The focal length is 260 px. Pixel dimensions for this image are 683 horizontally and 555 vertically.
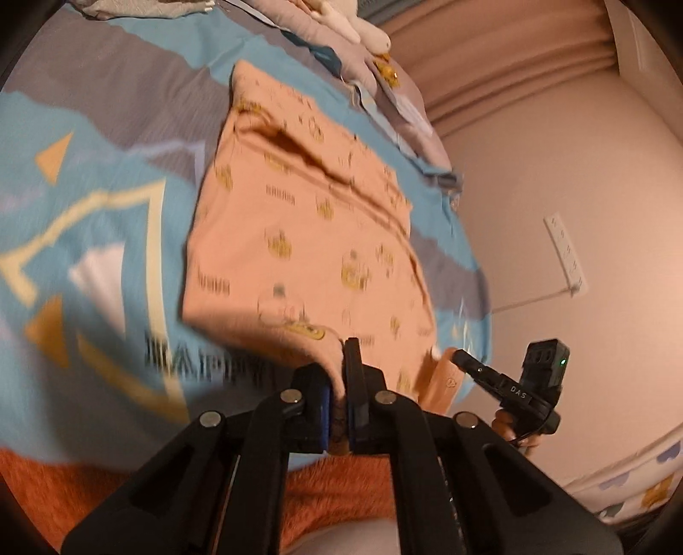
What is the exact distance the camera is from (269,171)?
8.77 inches

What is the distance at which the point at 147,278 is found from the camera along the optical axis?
116 mm

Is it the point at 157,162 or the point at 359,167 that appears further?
the point at 359,167

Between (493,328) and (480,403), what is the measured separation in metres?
0.35

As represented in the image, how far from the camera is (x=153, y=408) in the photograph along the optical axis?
0.10m

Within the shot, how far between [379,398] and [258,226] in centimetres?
15.8

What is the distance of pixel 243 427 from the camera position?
0.07 meters

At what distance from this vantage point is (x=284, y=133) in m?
0.23

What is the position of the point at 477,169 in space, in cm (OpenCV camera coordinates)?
(82.9, -68.3, 136.4)

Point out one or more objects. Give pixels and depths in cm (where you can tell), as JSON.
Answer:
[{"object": "power strip", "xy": [566, 252], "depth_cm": 90.0}, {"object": "small peach garment", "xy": [307, 239], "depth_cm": 23.2}, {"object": "orange fuzzy cloth", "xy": [333, 491]}]

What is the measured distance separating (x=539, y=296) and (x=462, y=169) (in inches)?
36.53

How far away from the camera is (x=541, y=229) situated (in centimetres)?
101.5

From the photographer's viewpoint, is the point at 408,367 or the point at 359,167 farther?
the point at 359,167

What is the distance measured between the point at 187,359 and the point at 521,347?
123.2cm

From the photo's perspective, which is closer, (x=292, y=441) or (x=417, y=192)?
(x=292, y=441)

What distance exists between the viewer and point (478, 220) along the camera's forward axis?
1288 mm

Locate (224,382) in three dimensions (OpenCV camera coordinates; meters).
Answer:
(-0.069, 0.060, 0.134)

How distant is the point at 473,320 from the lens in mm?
614
